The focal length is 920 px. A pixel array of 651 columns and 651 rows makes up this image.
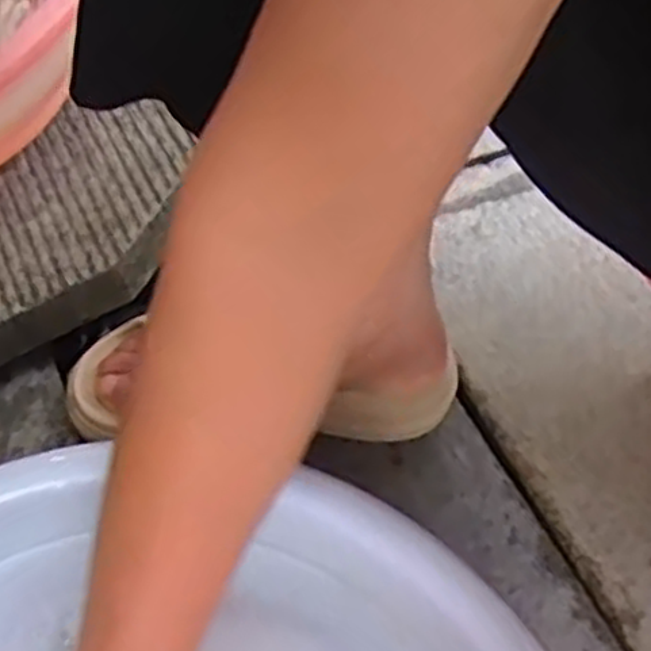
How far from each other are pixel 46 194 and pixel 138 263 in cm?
8.7

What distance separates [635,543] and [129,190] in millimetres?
390

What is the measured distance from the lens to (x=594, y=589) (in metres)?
0.574

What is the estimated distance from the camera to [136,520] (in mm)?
315

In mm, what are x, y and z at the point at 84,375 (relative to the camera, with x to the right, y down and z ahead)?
(-157, 32, 578)

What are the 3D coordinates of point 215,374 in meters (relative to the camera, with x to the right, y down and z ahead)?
(-0.037, 0.016, 0.305)

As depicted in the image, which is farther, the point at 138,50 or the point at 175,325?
the point at 138,50

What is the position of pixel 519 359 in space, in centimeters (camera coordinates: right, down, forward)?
(13.0, 2.3, 66.2)

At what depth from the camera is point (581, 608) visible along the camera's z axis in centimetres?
56.7

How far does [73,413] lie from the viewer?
567 mm

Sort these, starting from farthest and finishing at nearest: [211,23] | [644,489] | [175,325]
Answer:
[644,489]
[211,23]
[175,325]

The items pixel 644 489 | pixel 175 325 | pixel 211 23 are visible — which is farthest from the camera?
pixel 644 489

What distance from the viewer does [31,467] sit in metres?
0.409

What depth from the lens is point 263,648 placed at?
17.08 inches

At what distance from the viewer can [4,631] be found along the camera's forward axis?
0.448 metres

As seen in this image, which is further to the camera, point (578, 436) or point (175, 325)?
point (578, 436)

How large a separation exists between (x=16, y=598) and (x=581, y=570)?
1.096 ft

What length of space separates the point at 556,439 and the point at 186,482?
369 millimetres

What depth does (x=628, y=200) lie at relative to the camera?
17.78 inches

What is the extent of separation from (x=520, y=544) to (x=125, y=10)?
1.286 ft

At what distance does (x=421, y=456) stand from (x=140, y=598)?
1.048 ft

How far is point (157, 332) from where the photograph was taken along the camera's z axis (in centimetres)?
29.9
